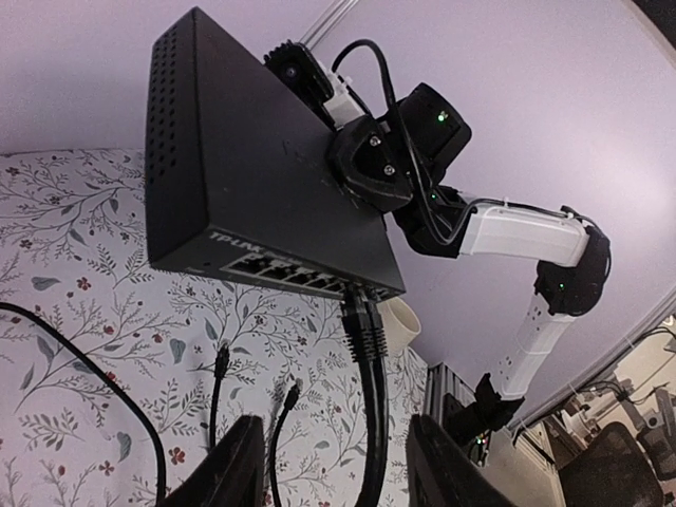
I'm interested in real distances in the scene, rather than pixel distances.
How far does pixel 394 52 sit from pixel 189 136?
0.74 meters

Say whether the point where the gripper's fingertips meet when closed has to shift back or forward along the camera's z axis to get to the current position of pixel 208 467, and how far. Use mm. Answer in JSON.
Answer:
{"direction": "back", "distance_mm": 29}

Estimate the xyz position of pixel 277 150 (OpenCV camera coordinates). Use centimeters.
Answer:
(-2.1, -3.6, 12.7)

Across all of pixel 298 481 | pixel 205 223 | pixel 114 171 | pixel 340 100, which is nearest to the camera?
pixel 205 223

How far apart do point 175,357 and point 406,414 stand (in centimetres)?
39.4

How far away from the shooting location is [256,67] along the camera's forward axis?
14.0 centimetres

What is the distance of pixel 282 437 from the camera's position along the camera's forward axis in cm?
36.3

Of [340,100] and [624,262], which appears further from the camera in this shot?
[624,262]

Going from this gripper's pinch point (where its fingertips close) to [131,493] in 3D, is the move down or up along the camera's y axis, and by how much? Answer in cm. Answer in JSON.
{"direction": "down", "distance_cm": 14.2}

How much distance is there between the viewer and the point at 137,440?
0.25 metres

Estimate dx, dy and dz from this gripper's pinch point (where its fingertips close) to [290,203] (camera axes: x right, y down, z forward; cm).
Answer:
(-1.5, -6.7, 2.6)

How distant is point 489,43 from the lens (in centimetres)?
63.3

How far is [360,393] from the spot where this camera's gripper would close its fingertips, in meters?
0.46

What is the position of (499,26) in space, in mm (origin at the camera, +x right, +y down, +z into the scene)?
(352, -475, 616)

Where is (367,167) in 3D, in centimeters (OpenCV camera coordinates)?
(2.1, -5.2, 22.8)

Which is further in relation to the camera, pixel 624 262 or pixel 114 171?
pixel 624 262

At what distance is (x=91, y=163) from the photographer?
45.0 cm

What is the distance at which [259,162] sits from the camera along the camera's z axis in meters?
0.11

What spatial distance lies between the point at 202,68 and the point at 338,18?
0.76 meters

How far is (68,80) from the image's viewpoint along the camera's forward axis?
0.34 metres

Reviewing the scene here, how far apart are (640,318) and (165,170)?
972 mm

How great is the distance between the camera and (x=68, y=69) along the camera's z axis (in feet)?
1.08

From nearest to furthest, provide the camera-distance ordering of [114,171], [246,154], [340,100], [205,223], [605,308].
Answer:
[205,223] → [246,154] → [340,100] → [114,171] → [605,308]

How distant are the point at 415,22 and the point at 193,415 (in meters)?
0.81

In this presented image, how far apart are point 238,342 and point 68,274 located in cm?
22.1

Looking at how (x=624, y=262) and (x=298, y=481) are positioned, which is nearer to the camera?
(x=298, y=481)

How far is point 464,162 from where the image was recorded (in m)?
0.71
